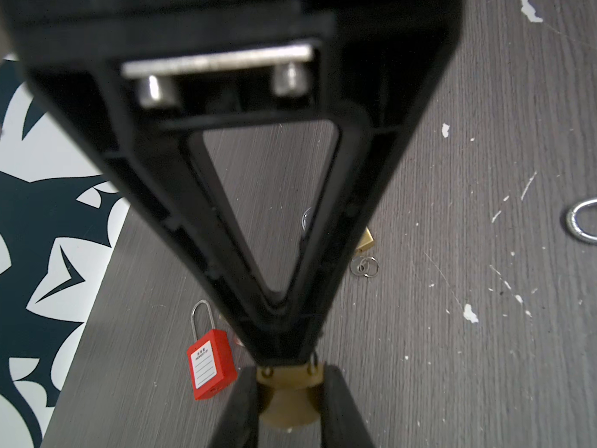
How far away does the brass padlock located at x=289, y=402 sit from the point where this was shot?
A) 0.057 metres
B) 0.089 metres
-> B) 0.089 metres
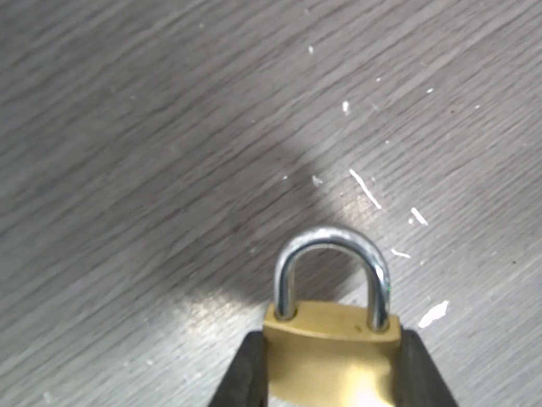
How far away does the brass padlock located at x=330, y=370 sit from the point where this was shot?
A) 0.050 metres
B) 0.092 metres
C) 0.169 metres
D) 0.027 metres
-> B) 0.092 metres
